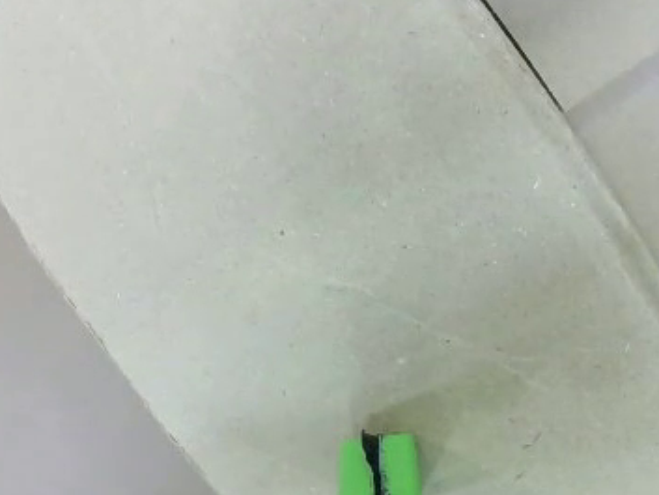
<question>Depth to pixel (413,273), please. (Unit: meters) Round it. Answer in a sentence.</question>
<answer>Its depth is about 0.14 m.</answer>
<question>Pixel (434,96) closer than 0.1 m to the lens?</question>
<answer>nope</answer>
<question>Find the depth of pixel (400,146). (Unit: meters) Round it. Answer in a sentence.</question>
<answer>That's 0.13 m.</answer>
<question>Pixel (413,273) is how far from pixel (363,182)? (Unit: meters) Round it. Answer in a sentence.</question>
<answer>It's about 0.02 m.</answer>
